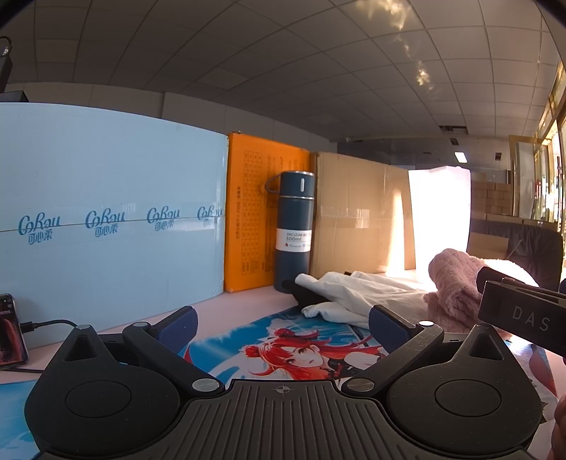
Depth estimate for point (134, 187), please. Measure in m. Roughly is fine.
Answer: Looks like 0.29 m.
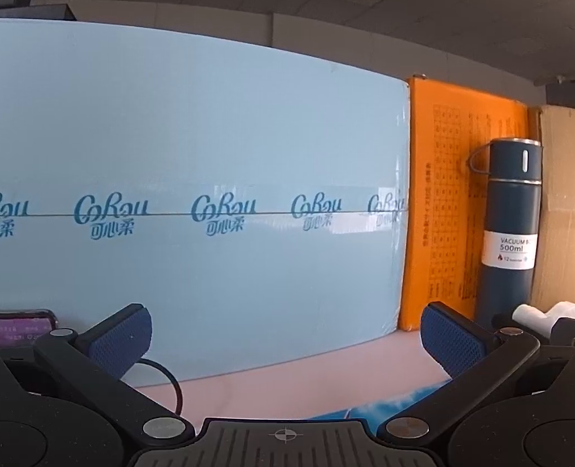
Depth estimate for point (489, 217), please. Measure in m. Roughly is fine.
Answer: Looks like 0.42 m.
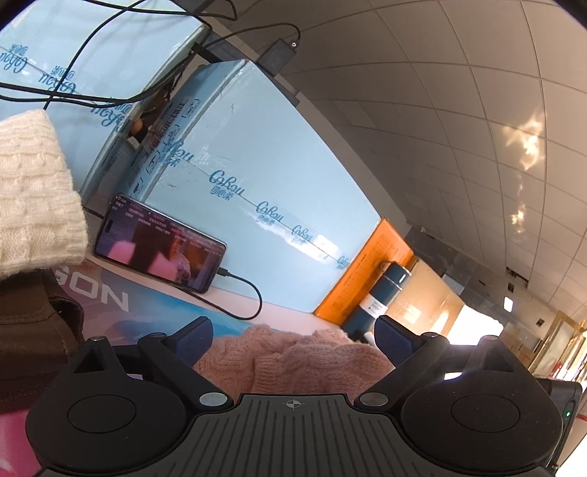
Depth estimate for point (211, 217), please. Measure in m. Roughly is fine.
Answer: Looks like 0.33 m.
